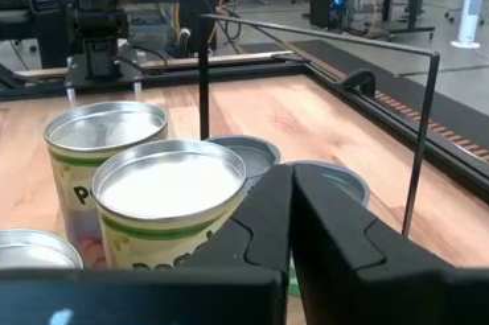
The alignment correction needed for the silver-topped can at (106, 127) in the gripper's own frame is 9.4 cm left and 4.3 cm down.
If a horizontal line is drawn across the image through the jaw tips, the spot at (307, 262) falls below it.
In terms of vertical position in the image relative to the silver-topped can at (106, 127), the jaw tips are further down.
